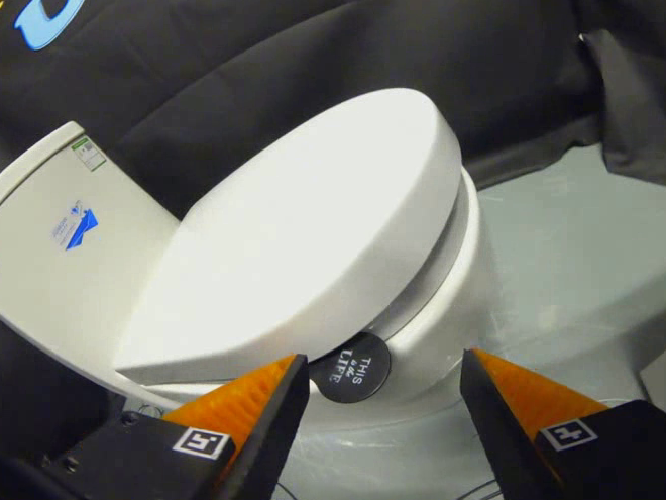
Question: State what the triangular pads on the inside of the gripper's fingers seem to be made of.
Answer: They look like a soft, rubbery or plastic material, slightly translucent and orange.

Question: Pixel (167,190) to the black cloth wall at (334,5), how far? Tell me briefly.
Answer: My estimate is 68.7 centimeters.

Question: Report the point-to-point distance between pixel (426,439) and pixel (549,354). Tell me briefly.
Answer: Around 27.9 centimeters, point to point.

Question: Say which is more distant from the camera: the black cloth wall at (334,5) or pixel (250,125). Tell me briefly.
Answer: Pixel (250,125) is deeper.

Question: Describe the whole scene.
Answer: A white toilet with its lid closed stands on a pale, shiny floor in front of dark fabric. A round black disc with white lettering is tucked at the front edge of the seat. Two black gripper fingers with orange pads and square printed markers reach in from the bottom of the view.

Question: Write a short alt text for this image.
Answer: Robot gripper in front of a closed white toilet

